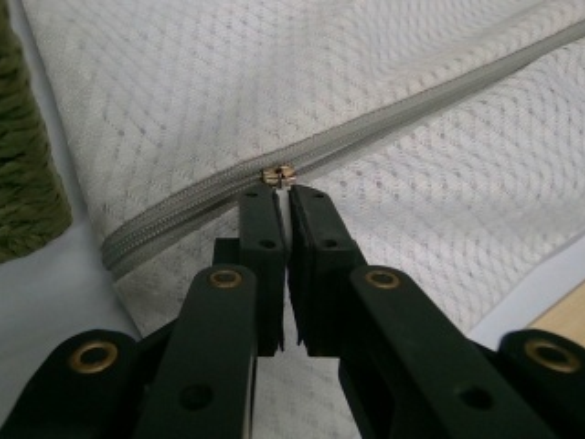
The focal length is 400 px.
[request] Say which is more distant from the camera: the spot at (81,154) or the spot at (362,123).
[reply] The spot at (362,123).
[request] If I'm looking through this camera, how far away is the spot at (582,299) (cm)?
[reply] 19.0 cm.
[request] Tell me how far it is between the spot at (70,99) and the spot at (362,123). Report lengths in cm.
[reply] 9.5 cm.
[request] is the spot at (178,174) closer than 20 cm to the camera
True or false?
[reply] True.
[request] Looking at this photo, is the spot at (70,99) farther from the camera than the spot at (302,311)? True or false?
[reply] True.
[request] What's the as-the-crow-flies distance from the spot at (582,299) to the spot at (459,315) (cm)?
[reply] 8.4 cm.
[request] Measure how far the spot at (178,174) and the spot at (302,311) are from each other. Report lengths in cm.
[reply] 4.8 cm.
